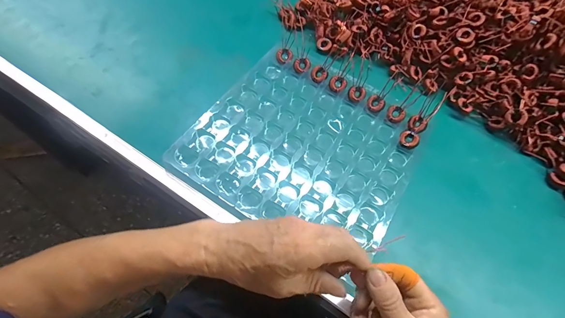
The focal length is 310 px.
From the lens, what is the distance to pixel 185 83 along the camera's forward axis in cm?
49.0

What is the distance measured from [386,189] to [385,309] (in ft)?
0.604

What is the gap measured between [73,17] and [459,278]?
71.3cm

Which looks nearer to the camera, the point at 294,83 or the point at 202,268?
the point at 202,268

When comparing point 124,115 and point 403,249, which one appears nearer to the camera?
point 403,249

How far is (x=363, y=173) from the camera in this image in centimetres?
42.1

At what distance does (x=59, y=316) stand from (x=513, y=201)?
1.800 ft

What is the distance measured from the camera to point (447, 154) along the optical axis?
1.486 ft

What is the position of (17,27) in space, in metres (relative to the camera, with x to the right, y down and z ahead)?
(-0.442, -0.218, 0.511)

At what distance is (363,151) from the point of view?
43.9cm

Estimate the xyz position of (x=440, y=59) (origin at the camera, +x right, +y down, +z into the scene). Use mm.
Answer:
(255, -160, 496)

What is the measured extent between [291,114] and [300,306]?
1.148 ft

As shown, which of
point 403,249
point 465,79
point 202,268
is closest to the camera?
point 202,268

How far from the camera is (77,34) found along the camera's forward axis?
50.8cm

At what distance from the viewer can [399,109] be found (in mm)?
464

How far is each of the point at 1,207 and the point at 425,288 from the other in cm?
133.0

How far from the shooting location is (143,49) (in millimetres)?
511

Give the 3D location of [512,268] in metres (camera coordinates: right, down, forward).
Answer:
(0.281, 0.133, 0.375)

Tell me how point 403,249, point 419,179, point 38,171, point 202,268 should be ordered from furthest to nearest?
1. point 38,171
2. point 419,179
3. point 403,249
4. point 202,268

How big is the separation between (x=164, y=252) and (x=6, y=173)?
1.141 meters

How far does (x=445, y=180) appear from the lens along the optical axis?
43.1 centimetres

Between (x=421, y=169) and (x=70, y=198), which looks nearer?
(x=421, y=169)

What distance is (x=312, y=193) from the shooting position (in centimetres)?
39.1
